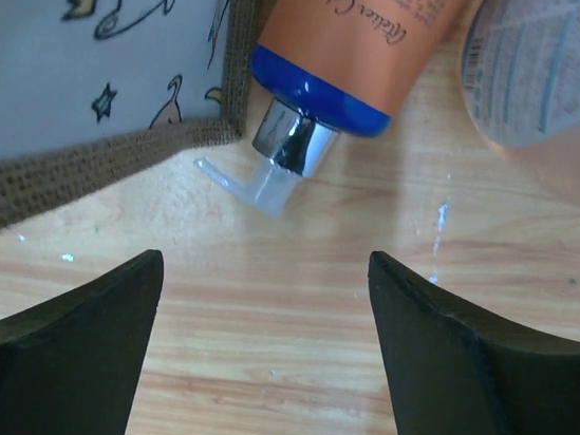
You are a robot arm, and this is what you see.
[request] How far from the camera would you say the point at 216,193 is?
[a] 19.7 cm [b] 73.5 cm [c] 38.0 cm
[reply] [a]
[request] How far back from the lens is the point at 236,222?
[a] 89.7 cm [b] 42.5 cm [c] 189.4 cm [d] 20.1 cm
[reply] [d]
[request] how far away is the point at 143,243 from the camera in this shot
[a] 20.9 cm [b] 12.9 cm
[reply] [a]
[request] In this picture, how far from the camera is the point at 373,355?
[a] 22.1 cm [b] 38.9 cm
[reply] [a]
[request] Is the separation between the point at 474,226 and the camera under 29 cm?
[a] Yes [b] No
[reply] [a]
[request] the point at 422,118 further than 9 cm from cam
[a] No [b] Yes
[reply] [b]
